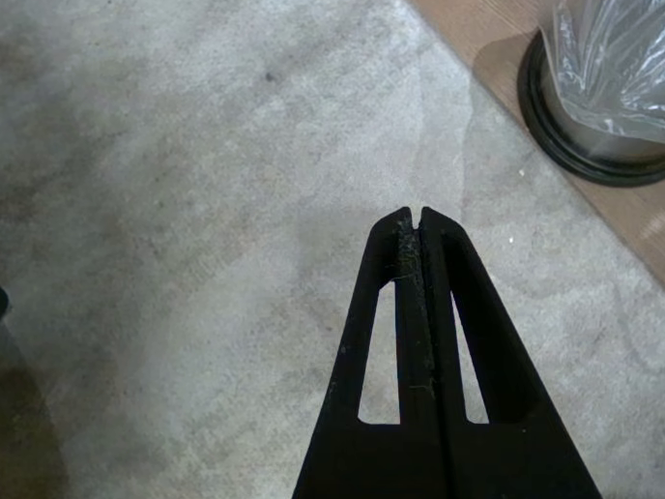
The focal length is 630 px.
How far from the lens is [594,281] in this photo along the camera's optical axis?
2.229 ft

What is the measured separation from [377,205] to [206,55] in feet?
0.90

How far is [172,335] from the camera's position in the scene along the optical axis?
0.69m

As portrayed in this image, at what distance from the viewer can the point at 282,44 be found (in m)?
0.76

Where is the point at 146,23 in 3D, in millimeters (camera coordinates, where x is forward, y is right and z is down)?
(777, -223, -271)

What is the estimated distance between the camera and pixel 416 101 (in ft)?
2.42

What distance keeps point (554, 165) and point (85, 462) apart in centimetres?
60.5

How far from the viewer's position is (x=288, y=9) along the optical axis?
2.529 ft

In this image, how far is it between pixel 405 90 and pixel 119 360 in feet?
1.45

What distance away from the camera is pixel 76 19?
2.562ft

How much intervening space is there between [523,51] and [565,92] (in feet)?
0.96

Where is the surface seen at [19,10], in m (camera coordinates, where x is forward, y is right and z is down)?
(0.790, -0.380, -0.290)

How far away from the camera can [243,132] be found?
2.425ft

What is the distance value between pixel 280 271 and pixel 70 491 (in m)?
0.32

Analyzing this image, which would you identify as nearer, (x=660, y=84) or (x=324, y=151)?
(x=660, y=84)

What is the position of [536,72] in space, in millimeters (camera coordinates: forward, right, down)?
(714, 234, -202)

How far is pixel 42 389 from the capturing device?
0.69 metres

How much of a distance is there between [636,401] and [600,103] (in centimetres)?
35.8

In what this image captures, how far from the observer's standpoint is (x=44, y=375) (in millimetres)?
690

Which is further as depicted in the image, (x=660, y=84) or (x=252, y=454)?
(x=252, y=454)

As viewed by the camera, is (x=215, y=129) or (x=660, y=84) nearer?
(x=660, y=84)
